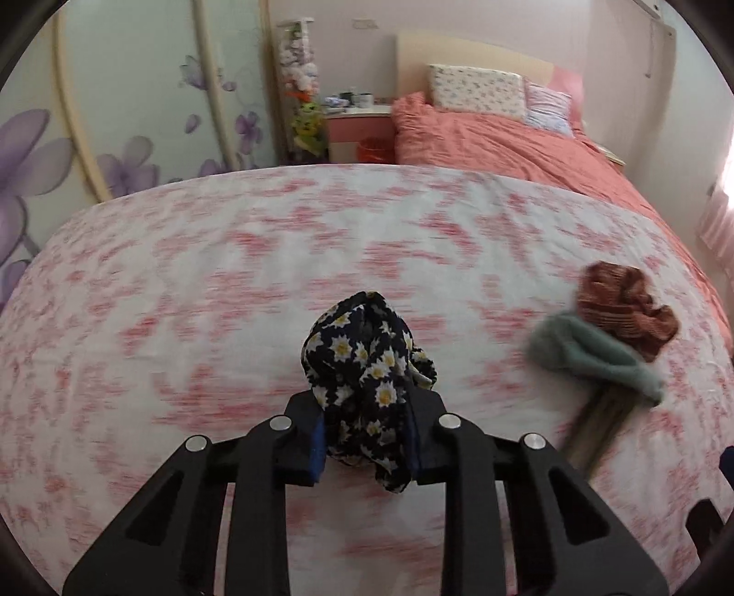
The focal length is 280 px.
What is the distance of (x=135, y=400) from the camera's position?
126 millimetres

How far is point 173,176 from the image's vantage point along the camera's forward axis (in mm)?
869

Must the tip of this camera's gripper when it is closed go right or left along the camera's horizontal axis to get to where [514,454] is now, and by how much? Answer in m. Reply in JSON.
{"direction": "right", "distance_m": 0.045}

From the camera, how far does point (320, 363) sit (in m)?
0.095

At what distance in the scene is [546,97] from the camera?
4.394ft

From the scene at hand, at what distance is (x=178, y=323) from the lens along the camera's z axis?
166mm

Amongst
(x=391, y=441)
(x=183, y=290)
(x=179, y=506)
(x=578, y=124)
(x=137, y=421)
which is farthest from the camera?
(x=578, y=124)

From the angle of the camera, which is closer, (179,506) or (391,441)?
(179,506)

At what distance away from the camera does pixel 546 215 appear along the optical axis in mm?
243

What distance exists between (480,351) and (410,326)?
0.143ft

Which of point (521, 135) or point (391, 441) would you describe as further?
point (521, 135)

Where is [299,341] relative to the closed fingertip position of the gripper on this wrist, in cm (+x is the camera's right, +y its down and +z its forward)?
(-3.7, -1.1, 2.7)

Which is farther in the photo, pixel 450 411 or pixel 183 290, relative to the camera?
pixel 183 290

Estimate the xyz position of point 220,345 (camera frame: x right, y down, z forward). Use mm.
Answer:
(-88, 28, 155)

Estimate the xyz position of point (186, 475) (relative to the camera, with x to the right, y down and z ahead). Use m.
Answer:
(-0.047, 0.046, 0.052)

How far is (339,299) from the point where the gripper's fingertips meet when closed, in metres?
0.060

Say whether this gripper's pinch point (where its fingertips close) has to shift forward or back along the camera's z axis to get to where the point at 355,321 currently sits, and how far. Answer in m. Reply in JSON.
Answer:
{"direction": "back", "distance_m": 0.034}

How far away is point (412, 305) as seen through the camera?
0.566 feet

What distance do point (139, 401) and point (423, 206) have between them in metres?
0.272

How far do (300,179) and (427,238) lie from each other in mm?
166

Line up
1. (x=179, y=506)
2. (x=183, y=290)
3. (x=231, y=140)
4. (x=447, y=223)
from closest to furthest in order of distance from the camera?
1. (x=179, y=506)
2. (x=183, y=290)
3. (x=447, y=223)
4. (x=231, y=140)

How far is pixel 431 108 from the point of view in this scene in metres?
1.387

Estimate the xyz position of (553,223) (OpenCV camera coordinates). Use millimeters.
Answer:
(190, -78, 234)

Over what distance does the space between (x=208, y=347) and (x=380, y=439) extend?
12.5cm

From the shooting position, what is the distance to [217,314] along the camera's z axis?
17.0 centimetres

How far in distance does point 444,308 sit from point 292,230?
0.138 meters

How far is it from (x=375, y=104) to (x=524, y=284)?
198.4 centimetres
